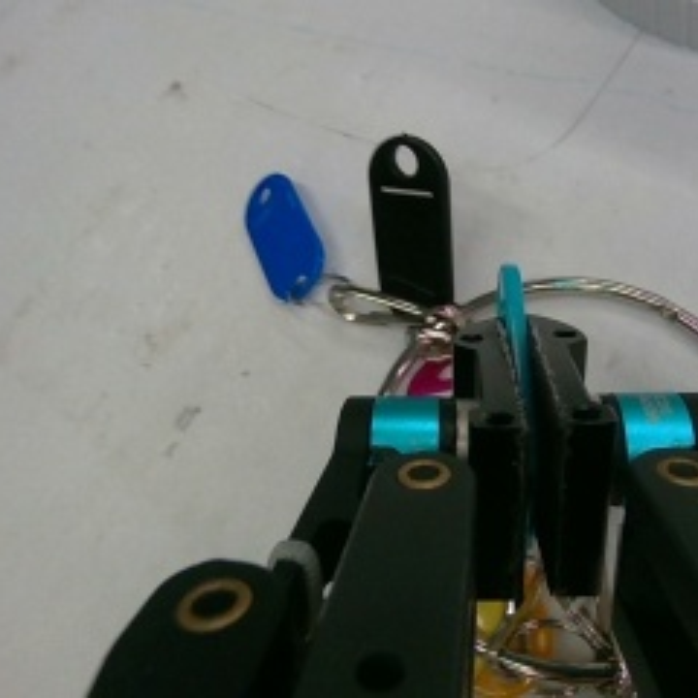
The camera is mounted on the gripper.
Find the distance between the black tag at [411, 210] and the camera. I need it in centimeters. 14.5cm.
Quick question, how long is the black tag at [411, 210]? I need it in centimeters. 4.0cm.
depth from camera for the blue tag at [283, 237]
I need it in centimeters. 18.4cm.
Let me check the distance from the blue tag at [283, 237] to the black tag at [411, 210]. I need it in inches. 2.2in.
